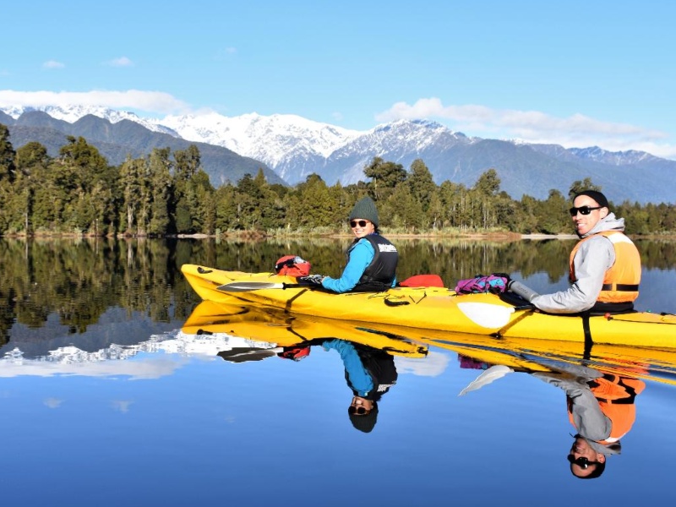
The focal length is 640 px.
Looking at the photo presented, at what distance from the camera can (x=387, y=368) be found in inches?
324

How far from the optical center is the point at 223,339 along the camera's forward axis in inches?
413

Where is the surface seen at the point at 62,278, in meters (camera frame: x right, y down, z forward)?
(-8.77, 0.79, 20.56)

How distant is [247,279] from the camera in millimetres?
14127

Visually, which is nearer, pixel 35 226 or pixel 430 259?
pixel 430 259

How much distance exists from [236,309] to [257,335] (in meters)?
3.13

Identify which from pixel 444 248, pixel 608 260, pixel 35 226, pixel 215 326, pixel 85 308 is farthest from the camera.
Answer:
pixel 35 226

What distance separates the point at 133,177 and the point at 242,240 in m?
16.4

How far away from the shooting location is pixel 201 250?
4359 cm

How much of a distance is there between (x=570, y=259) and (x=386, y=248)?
140 inches

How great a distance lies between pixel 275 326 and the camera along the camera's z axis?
11.7m

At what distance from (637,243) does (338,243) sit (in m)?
36.3

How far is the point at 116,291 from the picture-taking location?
17.4m

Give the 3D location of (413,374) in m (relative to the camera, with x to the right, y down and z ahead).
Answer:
(0.93, 1.49, 7.90)

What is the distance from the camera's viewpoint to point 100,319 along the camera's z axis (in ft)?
41.2

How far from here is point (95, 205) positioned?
249 feet

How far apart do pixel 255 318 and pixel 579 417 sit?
7650 mm

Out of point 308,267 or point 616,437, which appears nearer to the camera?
point 616,437

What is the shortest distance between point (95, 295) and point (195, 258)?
17228mm

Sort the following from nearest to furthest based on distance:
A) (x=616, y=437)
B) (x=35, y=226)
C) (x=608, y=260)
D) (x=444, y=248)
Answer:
1. (x=616, y=437)
2. (x=608, y=260)
3. (x=444, y=248)
4. (x=35, y=226)

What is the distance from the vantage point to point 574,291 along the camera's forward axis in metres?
8.96

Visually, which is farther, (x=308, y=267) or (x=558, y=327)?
(x=308, y=267)

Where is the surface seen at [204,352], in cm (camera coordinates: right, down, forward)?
(-194, 145, 942)
